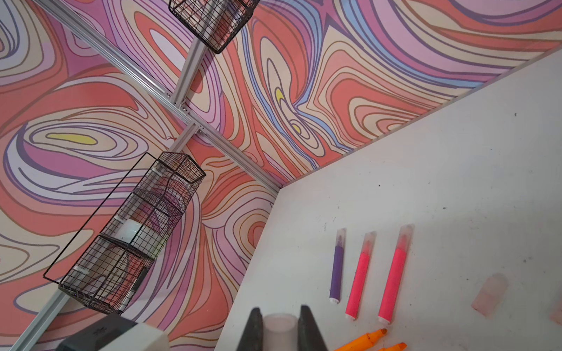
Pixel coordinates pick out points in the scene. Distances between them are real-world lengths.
**how far is it point (371, 133) to point (364, 188)
Roughly is fine.**
Best guess: 7in.

**Are the camera and point (396, 175) more than 24in apart? Write 1 for yes and 0 for no.**
0

**what is distance between point (234, 92) and point (59, 308)
Roughly is fine.**
Best guess: 25in.

**Work out how far point (371, 133) is from the camera's viewpoint. Roughly is fine.**
Estimated at 24in.

**Is point (364, 188) nearer to the point the photo was taken from than point (385, 220)? Write 1 for yes and 0 for no.**
0

**Find the real distance, not the image one, between point (396, 175) and point (385, 220). Roughly is fine.**
That's roughly 4in.

**Guess how far point (59, 308) is from the lens. Roughly is fine.**
The depth is 19in.

